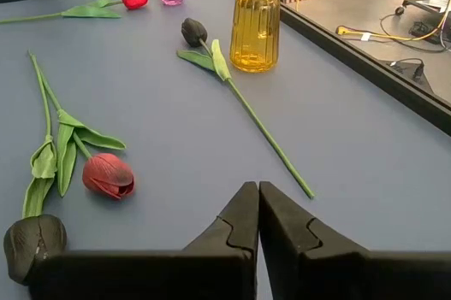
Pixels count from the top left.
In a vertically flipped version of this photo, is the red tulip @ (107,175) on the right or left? left
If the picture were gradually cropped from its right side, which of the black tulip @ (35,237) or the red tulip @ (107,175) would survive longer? the black tulip
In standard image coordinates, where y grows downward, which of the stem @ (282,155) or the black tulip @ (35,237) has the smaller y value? the stem
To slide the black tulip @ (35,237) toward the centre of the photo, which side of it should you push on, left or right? left
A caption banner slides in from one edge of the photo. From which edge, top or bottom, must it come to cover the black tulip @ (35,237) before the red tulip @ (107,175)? bottom
